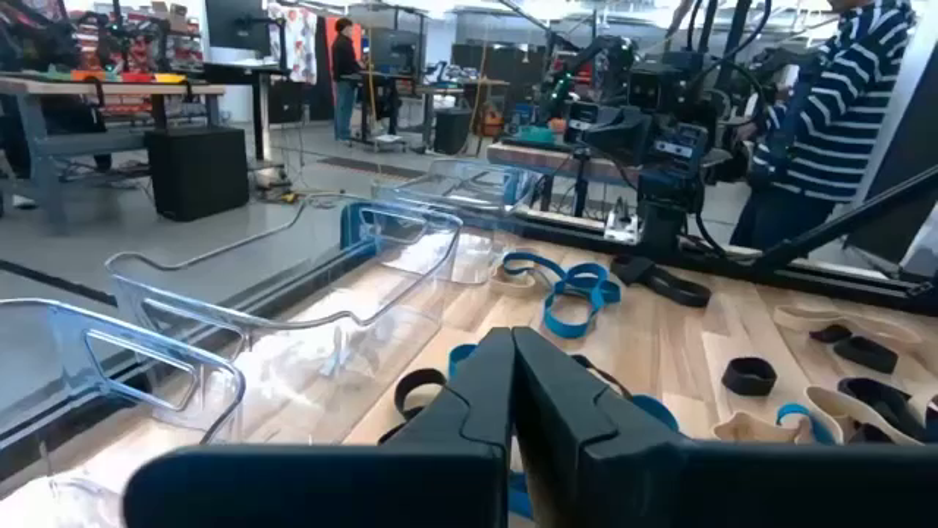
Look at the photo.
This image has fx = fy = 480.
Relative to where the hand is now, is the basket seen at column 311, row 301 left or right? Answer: left
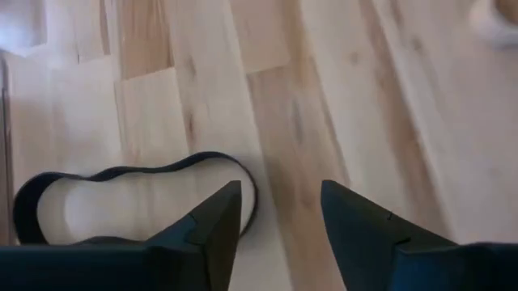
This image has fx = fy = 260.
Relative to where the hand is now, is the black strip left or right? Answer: left
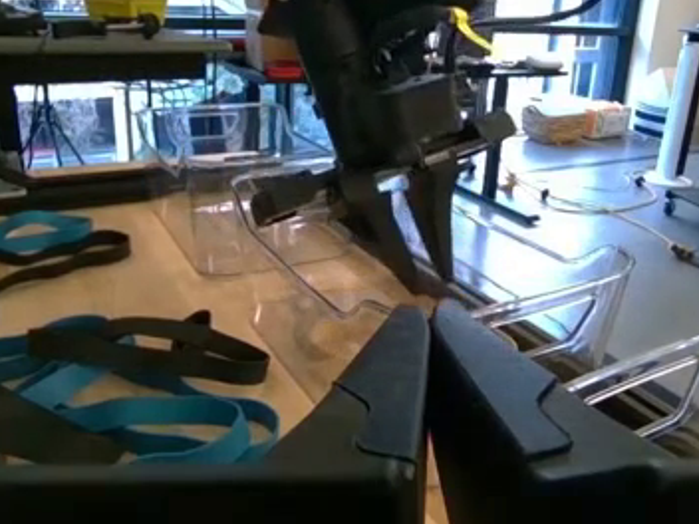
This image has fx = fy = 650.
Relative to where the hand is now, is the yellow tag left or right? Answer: right
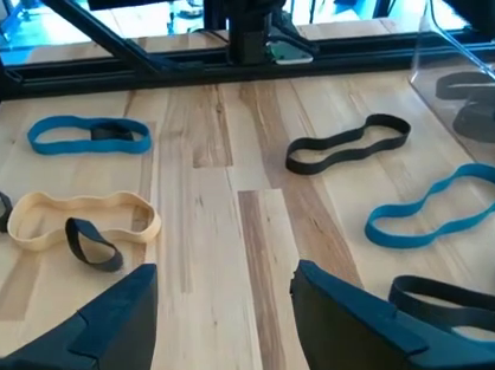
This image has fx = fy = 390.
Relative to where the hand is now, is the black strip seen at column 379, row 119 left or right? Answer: right
